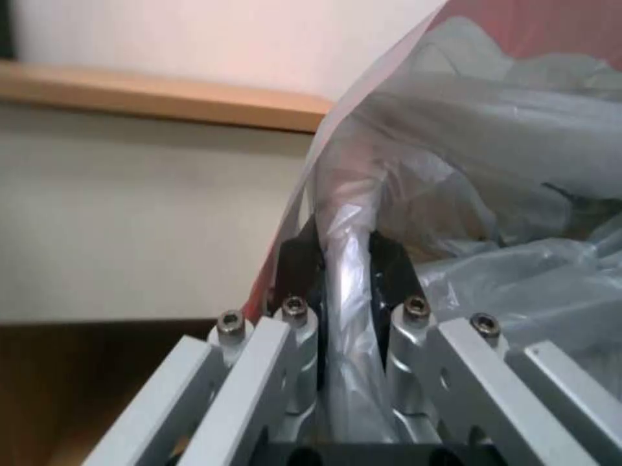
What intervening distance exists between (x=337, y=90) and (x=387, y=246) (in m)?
0.512

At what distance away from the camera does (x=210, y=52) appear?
541 millimetres

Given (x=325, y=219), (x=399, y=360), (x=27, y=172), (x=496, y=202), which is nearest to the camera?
(x=399, y=360)

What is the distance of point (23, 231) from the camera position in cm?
25.3

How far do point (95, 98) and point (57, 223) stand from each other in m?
0.089

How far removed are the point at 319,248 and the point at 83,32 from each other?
582mm

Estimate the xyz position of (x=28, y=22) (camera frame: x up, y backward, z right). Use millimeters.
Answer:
(245, -487, -438)

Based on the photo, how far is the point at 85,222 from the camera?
25.9 centimetres

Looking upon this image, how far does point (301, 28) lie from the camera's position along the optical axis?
556 millimetres

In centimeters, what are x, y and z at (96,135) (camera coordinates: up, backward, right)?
(5.6, -24.2, -16.5)

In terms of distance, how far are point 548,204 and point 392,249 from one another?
0.119 metres

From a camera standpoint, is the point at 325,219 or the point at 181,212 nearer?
the point at 325,219

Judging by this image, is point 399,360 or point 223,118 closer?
point 399,360

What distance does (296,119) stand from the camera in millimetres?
254

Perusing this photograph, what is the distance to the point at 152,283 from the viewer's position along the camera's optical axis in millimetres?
282

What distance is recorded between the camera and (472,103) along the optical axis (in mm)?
152

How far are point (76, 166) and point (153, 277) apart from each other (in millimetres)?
89

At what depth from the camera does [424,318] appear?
0.306ft

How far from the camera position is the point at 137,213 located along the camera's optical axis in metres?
0.263

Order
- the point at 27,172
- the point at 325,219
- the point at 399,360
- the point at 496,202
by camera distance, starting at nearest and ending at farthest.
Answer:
the point at 399,360
the point at 325,219
the point at 496,202
the point at 27,172

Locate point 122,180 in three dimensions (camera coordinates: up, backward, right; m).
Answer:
(0.032, -0.254, -0.152)

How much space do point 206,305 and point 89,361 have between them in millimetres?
350

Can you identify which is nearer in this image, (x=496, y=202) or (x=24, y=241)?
(x=496, y=202)
